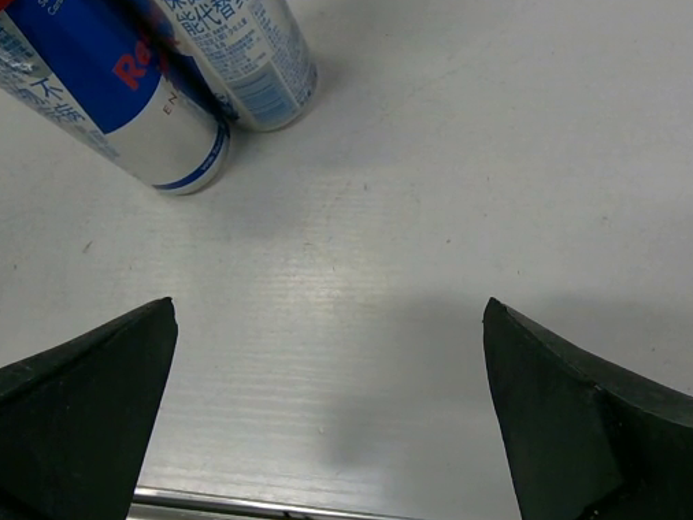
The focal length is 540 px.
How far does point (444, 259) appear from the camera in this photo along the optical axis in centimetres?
22.8

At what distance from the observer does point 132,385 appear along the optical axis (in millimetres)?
121

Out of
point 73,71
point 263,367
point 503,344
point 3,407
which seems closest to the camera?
point 3,407

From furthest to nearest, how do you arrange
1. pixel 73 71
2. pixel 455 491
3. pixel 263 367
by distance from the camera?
pixel 263 367 → pixel 455 491 → pixel 73 71

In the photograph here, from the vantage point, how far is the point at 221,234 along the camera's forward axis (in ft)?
0.841

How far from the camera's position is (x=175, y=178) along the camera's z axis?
0.246 meters

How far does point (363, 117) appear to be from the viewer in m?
0.254

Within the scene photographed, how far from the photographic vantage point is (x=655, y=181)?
0.705 ft

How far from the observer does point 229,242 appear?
0.254m

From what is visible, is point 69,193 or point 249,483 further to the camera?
point 69,193

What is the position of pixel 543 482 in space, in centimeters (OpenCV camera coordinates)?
(3.8, 4.3, 10.5)

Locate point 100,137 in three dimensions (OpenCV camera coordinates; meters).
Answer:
(-0.095, -0.047, 0.205)

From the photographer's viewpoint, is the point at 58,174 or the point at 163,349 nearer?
the point at 163,349

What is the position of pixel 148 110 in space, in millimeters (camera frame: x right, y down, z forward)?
(-76, -58, 205)

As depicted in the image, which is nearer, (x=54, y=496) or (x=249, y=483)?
(x=54, y=496)

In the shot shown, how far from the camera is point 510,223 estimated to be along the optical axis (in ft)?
0.738

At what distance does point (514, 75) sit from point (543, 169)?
4.7cm

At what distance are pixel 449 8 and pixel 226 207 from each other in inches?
5.70

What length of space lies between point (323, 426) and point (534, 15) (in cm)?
20.8

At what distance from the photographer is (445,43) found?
254 millimetres

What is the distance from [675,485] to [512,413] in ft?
0.203

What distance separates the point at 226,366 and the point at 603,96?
202 millimetres

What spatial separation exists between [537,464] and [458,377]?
107mm
